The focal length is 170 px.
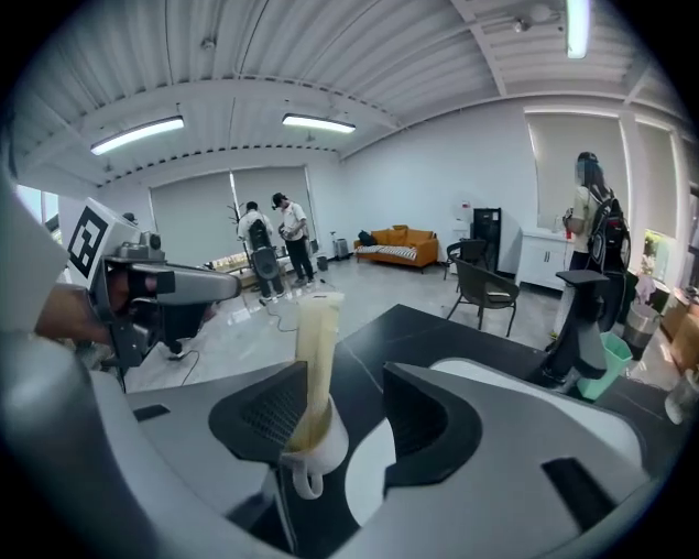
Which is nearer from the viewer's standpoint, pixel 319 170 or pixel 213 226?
pixel 213 226

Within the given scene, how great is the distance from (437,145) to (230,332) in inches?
165.56

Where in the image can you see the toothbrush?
(316, 361)

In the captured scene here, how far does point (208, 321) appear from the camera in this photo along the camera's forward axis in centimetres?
200.1

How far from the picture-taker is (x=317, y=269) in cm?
367.5

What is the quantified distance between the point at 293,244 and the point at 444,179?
2775 mm

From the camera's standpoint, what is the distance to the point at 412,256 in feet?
8.82

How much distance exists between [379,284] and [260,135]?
3.47 meters

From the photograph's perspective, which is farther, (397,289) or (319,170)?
(319,170)

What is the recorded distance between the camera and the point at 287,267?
3502mm

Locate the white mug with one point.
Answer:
[321, 449]

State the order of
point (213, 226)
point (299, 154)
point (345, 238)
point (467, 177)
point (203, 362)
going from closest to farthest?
1. point (203, 362)
2. point (467, 177)
3. point (213, 226)
4. point (299, 154)
5. point (345, 238)

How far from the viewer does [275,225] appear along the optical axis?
11.394ft

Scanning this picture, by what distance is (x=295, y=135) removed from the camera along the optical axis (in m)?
2.63

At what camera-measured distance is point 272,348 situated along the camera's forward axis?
1447mm

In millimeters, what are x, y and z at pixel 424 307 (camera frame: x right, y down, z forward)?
(851, 318, 1786)

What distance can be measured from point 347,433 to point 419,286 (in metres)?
2.34

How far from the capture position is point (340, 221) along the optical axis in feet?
13.95

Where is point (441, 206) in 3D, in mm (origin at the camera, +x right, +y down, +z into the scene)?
(1620, -1282, 2571)
